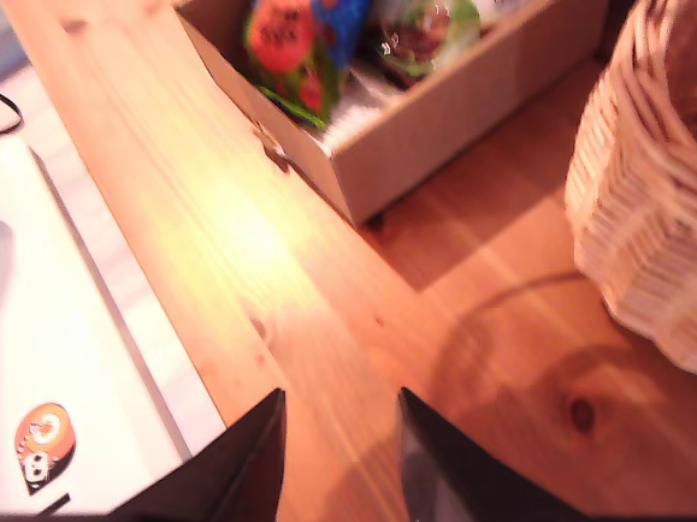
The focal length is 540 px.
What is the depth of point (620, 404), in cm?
25.9
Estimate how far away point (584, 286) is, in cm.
28.9
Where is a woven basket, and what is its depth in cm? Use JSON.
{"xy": [638, 179], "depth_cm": 19.1}
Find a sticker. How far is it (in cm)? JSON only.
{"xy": [43, 439], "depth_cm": 32.0}
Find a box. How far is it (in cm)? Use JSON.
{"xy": [421, 126], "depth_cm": 30.9}
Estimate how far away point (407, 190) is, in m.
0.344
